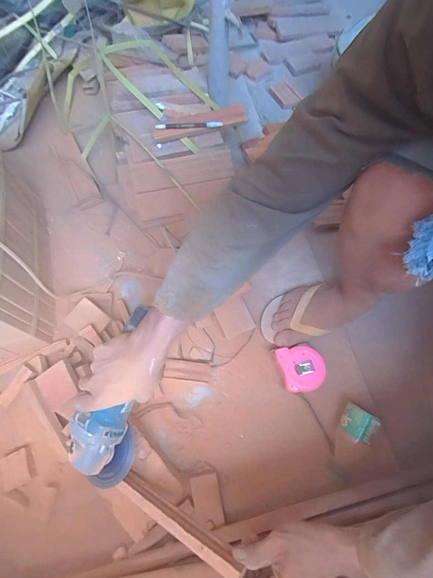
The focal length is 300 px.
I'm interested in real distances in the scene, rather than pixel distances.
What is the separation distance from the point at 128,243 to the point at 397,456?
26.48 inches

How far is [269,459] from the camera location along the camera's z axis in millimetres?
527

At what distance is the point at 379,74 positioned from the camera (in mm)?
207

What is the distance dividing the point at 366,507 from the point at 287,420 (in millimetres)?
172

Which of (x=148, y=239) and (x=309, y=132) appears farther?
(x=148, y=239)

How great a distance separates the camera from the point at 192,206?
2.229 feet

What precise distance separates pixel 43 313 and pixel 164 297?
347 mm

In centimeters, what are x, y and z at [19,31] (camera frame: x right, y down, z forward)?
(-51.5, -67.3, 77.5)

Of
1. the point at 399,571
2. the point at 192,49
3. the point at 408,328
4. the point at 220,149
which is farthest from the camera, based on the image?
the point at 192,49

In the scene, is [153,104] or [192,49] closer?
[153,104]

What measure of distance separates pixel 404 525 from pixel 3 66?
1234mm

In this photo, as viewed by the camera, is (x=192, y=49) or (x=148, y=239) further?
(x=192, y=49)

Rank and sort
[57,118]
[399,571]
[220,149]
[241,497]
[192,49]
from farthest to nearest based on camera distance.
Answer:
1. [192,49]
2. [57,118]
3. [220,149]
4. [241,497]
5. [399,571]

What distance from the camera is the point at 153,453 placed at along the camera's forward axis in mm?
488

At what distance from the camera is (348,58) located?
236mm

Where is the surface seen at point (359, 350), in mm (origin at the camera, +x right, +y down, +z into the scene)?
(292, 125, 603)

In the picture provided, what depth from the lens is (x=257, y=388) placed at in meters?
0.573

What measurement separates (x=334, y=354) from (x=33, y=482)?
0.591 m

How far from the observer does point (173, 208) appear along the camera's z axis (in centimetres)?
68.3

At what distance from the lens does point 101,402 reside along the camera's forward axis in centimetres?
38.5

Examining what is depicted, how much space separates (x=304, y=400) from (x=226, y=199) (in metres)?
0.413

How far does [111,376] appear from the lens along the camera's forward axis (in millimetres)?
382

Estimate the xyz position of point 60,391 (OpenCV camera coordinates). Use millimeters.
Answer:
(-272, 180, 517)
